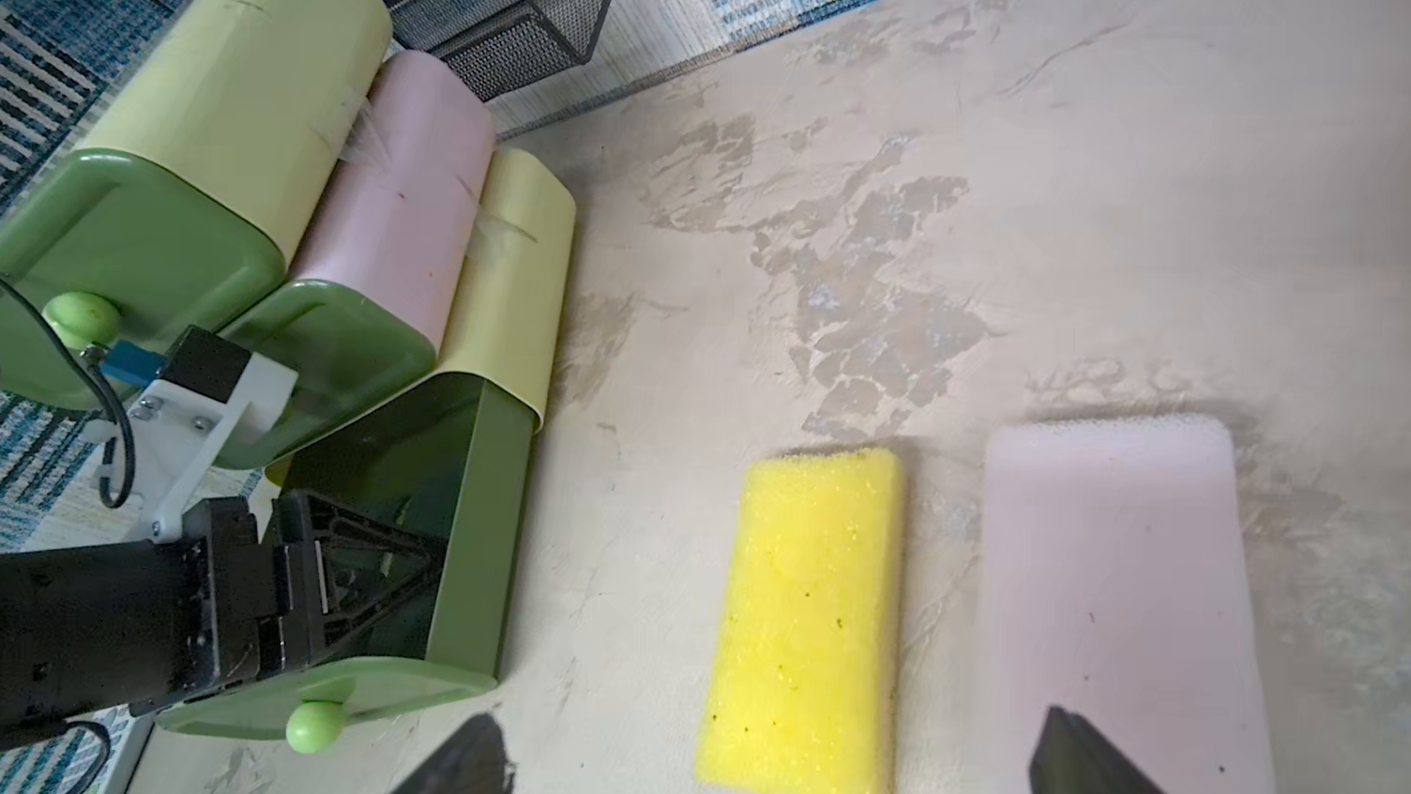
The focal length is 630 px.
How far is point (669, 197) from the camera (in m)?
0.46
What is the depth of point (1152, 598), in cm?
17.7
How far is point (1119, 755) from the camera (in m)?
0.08
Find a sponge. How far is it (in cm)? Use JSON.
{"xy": [797, 726], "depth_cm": 21.7}
